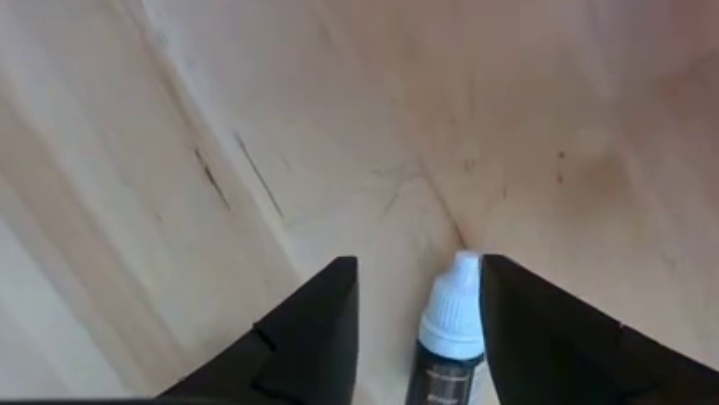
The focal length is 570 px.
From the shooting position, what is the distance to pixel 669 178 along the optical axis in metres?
0.139

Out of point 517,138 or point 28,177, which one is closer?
point 517,138

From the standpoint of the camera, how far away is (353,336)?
0.310 feet

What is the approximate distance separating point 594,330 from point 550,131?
0.251 feet

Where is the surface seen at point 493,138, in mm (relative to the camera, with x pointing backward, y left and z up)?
(-142, -34, 16)

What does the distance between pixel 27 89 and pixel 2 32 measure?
1.6cm

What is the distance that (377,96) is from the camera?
0.143 m

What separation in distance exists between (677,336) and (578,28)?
0.087m

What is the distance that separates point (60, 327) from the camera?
0.178m

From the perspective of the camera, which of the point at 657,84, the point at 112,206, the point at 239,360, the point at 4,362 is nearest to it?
the point at 239,360

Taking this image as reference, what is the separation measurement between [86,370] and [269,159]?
9.4cm

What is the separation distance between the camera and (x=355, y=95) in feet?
0.472

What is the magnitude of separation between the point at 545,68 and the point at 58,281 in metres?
0.151

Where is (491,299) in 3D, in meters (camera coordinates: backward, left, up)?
(-0.098, -0.023, -0.017)

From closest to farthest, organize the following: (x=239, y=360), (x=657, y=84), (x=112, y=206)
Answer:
(x=239, y=360) < (x=657, y=84) < (x=112, y=206)

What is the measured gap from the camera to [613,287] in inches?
5.89

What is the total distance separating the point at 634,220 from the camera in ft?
0.471

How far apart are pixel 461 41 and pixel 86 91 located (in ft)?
0.327

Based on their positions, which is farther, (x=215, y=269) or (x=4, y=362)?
(x=4, y=362)

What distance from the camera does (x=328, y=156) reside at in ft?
0.491

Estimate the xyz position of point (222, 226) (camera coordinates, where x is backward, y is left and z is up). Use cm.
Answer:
(-16.0, 3.8, -0.6)

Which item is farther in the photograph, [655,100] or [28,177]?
[28,177]

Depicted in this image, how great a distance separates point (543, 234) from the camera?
148 millimetres
